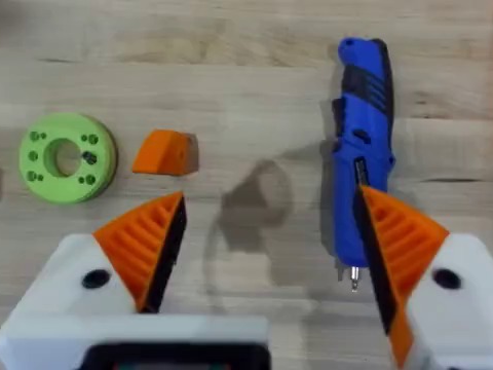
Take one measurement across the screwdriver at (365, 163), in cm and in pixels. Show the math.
Actual size ≈ 5.6 cm
Edge pixels: (333, 163), (394, 163)
Size in pixels = 394 − 333 = 61 px
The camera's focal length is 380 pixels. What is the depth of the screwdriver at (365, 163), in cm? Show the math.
Depth = focal length × actual size ÷ size in pixels = 380 × 5.6 ÷ 61 = 34.9 cm
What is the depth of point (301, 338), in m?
0.368
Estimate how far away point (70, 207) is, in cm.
37.8
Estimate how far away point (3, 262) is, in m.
0.381
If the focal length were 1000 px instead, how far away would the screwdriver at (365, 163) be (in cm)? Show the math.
Depth = focal length × actual size ÷ size in pixels = 1000 × 5.6 ÷ 61 = 91.8 cm
